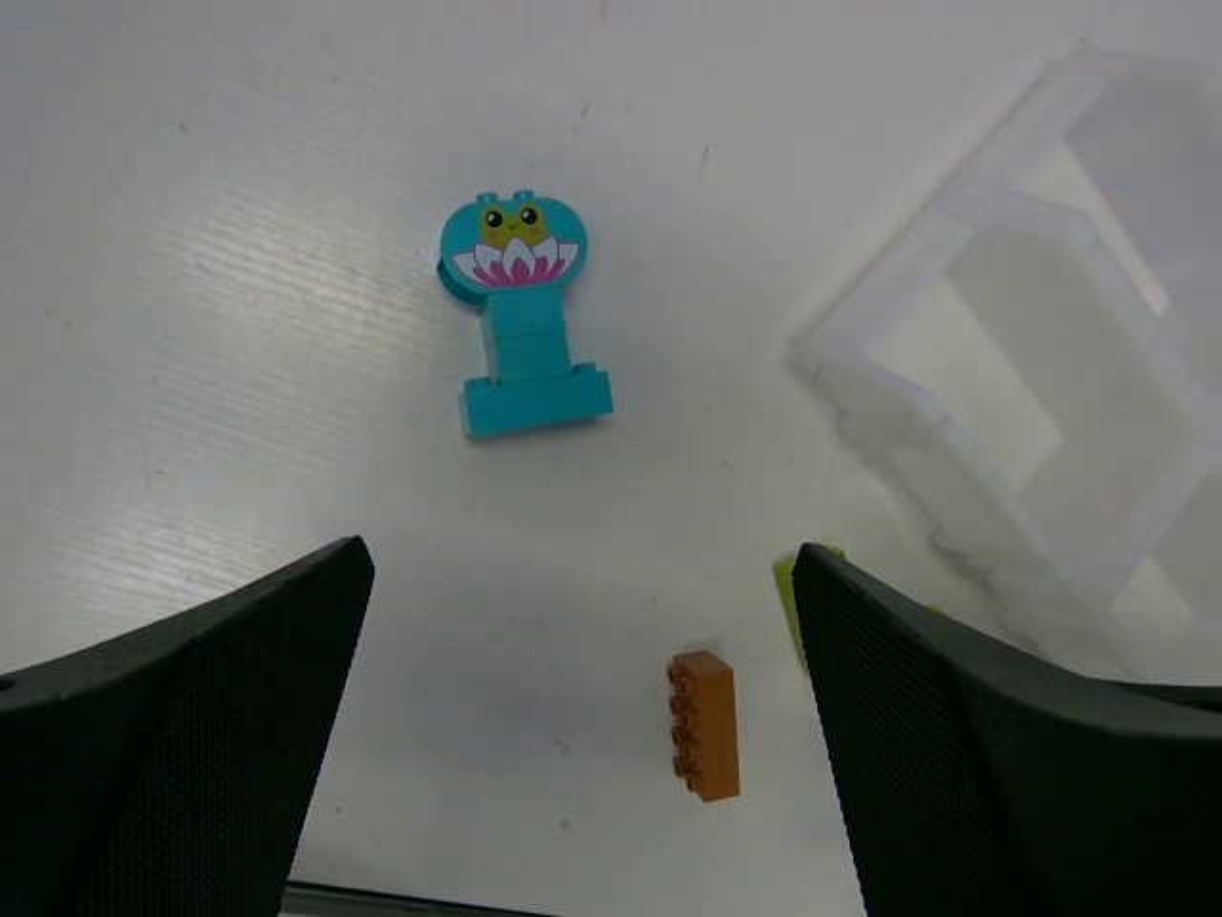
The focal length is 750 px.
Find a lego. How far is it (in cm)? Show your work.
Pixel: (701, 730)
Edges: (698, 651), (708, 800)
Apparent size = sqrt((708 - 698)^2 + (800 - 651)^2) = 149 px
Real size ≈ 6.9 cm
Depth = focal length * real size / apparent size = 750 * 6.9 / 149 = 34.7 cm
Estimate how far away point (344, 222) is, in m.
0.325
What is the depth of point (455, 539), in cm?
34.5
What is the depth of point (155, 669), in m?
0.082
